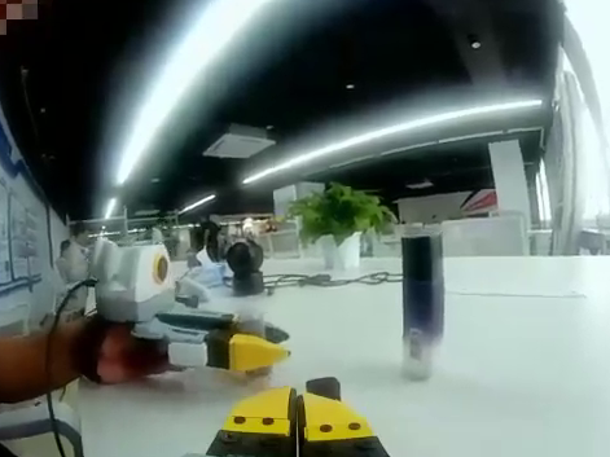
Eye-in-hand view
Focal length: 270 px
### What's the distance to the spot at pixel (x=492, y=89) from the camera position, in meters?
~2.656 meters.

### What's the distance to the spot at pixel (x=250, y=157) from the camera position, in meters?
~4.826 meters.

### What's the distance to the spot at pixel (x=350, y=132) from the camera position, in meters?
~4.240 meters.

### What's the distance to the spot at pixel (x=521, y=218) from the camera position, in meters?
~1.074 meters.

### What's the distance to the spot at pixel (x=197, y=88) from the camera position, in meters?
~2.671 meters.

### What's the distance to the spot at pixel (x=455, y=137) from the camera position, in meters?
~4.167 meters.

